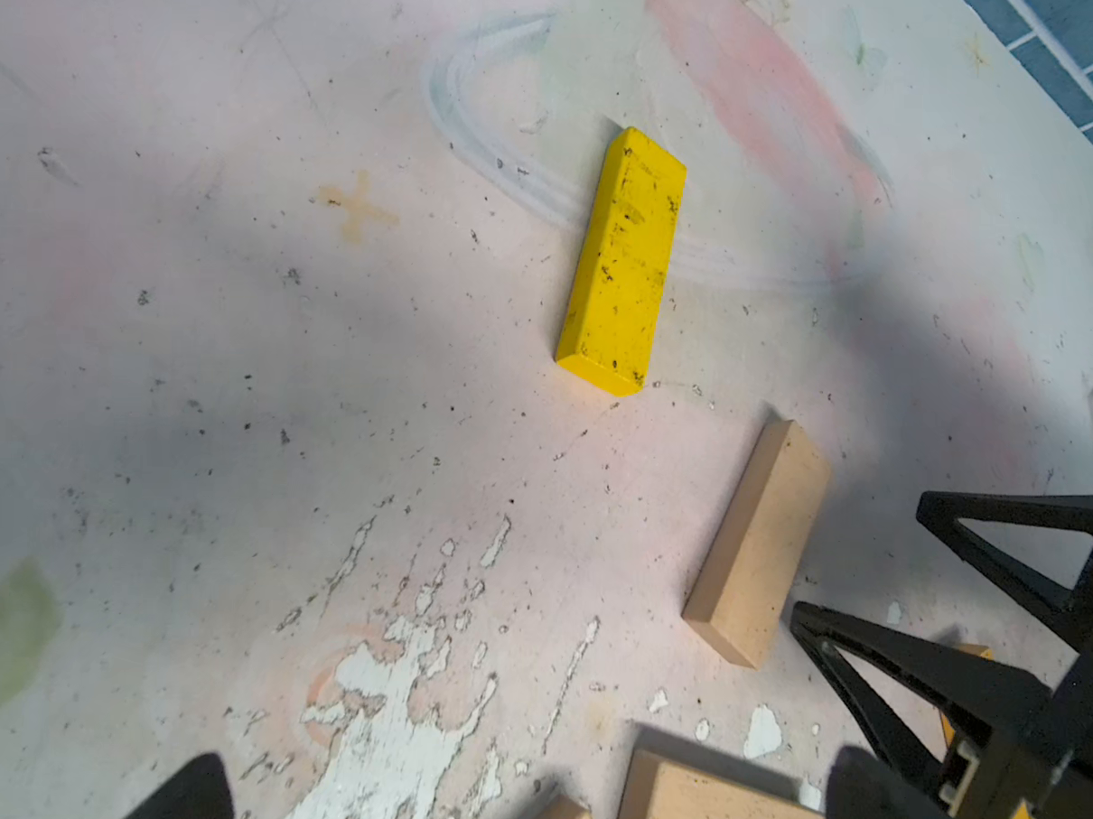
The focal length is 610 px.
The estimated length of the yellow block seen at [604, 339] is 3.7 inches.
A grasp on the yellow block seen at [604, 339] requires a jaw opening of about 1.3 inches.
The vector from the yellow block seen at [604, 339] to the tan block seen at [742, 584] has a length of 3.9 inches.
